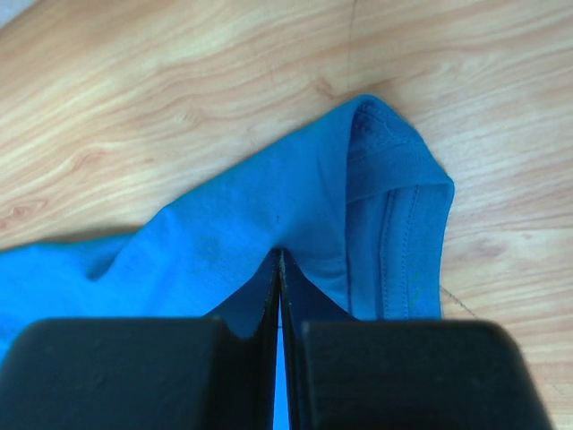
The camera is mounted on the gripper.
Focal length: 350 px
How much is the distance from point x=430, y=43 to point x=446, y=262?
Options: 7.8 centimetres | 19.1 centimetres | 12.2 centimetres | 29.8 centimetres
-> 7.8 centimetres
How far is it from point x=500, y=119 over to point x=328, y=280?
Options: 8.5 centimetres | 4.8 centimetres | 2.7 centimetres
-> 8.5 centimetres
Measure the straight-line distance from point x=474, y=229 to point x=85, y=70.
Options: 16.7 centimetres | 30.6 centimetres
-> 16.7 centimetres
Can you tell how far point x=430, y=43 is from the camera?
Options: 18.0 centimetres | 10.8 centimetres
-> 10.8 centimetres
